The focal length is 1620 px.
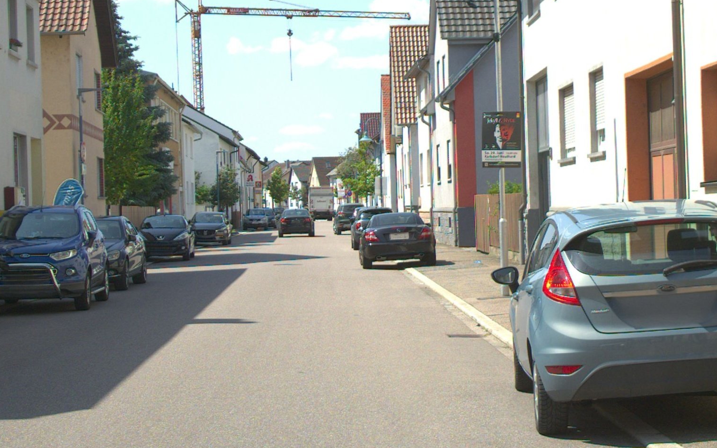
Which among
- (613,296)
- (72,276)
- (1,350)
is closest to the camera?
(613,296)

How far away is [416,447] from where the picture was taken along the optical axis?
33.5 ft

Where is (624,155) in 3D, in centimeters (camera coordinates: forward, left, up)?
(2475, -405, 104)

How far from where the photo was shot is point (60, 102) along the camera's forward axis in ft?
147

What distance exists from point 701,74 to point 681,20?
1.30 metres

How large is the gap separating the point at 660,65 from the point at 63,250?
9.27 metres

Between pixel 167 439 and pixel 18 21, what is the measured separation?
1022 inches

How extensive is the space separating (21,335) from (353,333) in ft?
14.5

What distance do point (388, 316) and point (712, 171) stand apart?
18.8 feet

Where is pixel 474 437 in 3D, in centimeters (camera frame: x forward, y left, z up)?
(1070, -76, -139)

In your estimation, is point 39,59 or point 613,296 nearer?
point 613,296

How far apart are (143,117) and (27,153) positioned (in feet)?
102

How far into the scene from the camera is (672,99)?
74.0 ft

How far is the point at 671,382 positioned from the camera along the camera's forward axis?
9900 mm

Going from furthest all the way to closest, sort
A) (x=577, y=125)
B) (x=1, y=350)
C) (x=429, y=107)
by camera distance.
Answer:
(x=429, y=107) → (x=577, y=125) → (x=1, y=350)

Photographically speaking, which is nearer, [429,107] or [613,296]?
[613,296]

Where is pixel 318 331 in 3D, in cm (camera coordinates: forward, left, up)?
(1973, 48, -130)

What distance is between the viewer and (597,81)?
2724 centimetres

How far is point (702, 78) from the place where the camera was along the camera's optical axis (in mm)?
18872

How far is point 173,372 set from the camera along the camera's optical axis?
14.9m

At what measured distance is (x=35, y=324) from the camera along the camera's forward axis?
22.5 metres

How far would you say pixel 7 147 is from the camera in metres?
33.6

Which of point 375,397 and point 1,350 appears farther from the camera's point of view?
point 1,350
